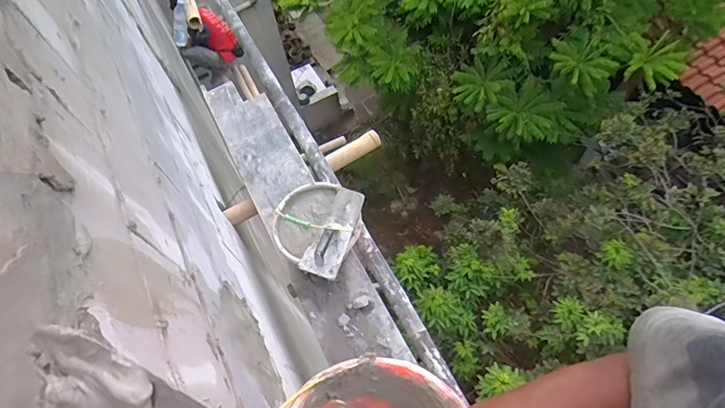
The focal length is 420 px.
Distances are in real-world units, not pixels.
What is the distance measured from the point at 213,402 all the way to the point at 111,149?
38.6 centimetres

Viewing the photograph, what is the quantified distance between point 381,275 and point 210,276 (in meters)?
0.622

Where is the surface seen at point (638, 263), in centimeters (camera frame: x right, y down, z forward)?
(158.5, 34.4, 241.9)

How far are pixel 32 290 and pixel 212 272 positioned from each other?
0.571 m

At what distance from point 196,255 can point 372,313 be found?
24.86 inches

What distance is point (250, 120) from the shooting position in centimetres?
161.3

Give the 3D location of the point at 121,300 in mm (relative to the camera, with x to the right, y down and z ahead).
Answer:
(-242, 97, 420)

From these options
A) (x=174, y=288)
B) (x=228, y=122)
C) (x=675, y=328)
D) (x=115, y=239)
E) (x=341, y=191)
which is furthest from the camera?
(x=228, y=122)

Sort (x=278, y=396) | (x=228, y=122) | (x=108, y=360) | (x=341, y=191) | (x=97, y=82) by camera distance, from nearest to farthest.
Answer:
(x=108, y=360) < (x=97, y=82) < (x=278, y=396) < (x=341, y=191) < (x=228, y=122)

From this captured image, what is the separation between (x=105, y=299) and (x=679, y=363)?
468 mm

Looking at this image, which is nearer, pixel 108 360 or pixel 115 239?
pixel 108 360

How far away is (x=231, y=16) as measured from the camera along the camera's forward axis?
1849 mm

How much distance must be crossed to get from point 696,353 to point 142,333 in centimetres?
47.0

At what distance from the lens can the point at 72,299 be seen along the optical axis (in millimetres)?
329

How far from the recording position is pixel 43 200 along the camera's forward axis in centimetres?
35.5

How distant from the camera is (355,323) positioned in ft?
4.128

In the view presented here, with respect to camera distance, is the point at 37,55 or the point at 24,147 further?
the point at 37,55

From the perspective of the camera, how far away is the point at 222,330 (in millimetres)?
706

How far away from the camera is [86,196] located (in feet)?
1.520

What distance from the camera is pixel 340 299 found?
1.296m

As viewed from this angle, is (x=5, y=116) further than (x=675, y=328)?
Yes

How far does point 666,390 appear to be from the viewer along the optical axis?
28.6 centimetres

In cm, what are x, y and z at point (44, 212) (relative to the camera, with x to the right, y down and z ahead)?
(-26.7, 0.7, 34.9)
